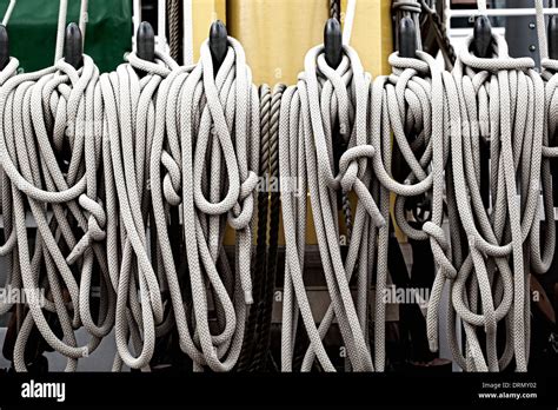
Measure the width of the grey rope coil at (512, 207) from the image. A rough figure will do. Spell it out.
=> sixteen centimetres
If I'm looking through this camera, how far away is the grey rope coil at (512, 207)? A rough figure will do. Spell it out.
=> two hundred thirty-six centimetres
